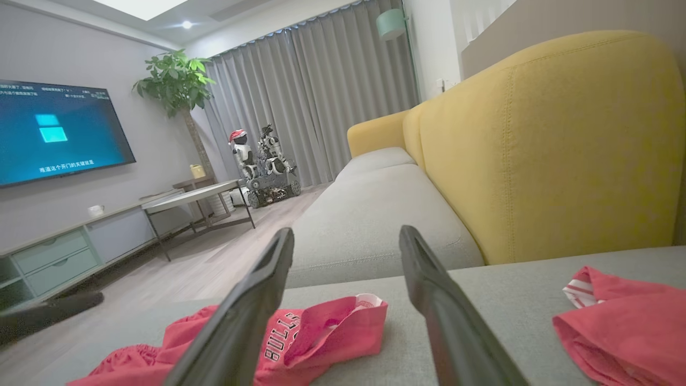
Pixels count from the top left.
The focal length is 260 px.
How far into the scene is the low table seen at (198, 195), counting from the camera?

~7.0 feet.

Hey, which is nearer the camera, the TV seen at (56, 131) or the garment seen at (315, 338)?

The garment.

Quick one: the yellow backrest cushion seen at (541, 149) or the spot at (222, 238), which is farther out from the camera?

The spot at (222, 238).

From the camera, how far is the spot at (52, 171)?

~6.1 feet.

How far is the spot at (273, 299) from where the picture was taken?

~0.3 feet.

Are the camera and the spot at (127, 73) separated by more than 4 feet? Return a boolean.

True

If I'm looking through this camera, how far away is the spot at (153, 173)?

~9.1 feet.

